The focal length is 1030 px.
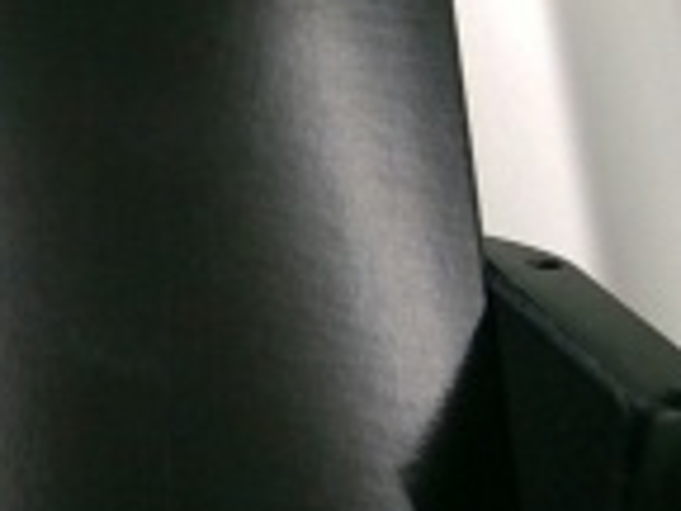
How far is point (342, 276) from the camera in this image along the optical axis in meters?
0.090

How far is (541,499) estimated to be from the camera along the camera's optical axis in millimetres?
85

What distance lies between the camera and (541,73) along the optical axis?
0.203 metres

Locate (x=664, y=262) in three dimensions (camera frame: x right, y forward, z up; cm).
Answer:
(5.8, 20.6, -0.1)

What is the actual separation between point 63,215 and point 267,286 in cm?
1.8

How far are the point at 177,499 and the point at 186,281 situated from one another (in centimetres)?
1.8

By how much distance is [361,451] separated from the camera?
87 millimetres

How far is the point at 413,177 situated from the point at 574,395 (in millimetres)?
24

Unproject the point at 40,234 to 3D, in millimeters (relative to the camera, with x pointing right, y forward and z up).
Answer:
(-26, 85, 2)

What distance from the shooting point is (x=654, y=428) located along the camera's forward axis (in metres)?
0.073

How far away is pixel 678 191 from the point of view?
0.207 meters

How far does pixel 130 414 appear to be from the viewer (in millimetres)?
83

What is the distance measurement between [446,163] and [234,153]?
0.062 ft

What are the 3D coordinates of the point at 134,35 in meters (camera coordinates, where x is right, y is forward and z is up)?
(-0.019, 0.092, 0.020)

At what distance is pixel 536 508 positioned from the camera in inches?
3.36

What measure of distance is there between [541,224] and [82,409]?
131 millimetres

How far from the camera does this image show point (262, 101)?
0.093 m
